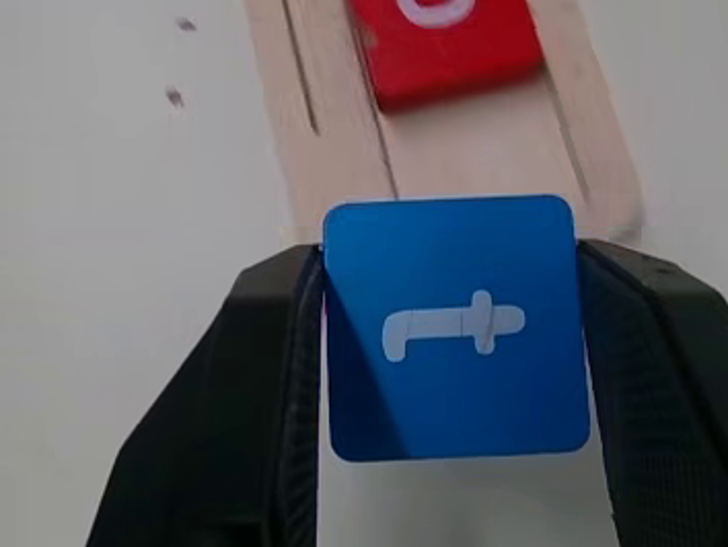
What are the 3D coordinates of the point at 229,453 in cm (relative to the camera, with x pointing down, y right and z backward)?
(1.4, -1.1, -6.6)

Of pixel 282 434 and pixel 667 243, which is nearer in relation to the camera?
pixel 282 434

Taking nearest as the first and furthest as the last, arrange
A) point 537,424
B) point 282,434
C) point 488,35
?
point 282,434, point 537,424, point 488,35

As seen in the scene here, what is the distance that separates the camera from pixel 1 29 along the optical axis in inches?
6.32

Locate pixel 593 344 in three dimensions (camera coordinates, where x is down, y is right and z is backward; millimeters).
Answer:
(8, 27, -96)

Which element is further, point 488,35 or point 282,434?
point 488,35

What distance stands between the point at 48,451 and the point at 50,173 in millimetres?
52

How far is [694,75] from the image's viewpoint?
15.3cm

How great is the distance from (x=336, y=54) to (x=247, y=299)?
0.082 meters

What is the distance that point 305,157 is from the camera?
150 millimetres

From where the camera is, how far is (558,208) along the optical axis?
0.099 metres

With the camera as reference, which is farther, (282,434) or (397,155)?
(397,155)

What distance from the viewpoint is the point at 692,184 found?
150 millimetres

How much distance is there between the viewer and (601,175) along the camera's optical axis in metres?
0.147

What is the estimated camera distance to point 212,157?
15.3 centimetres

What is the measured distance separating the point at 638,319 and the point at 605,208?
2.80 inches

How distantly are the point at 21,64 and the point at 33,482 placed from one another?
8.0 cm

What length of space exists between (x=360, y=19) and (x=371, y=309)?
71 mm

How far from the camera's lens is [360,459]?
0.096 meters

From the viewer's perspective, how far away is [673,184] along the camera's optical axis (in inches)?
5.89

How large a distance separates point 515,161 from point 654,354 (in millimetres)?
78

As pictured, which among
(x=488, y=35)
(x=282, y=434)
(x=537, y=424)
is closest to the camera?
(x=282, y=434)

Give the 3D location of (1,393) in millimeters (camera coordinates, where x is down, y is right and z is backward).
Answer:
(22, -66, -151)
